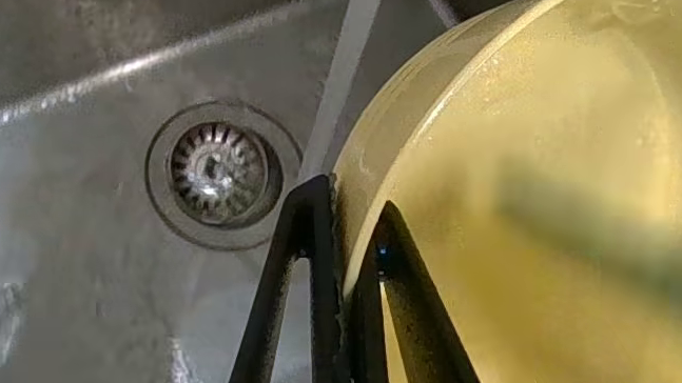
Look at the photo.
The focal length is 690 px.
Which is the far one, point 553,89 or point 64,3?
point 64,3
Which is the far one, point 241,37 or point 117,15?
point 241,37
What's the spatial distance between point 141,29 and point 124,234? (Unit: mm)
142 millimeters
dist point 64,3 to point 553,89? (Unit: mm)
327 millimeters
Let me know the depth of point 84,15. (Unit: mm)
421 millimeters
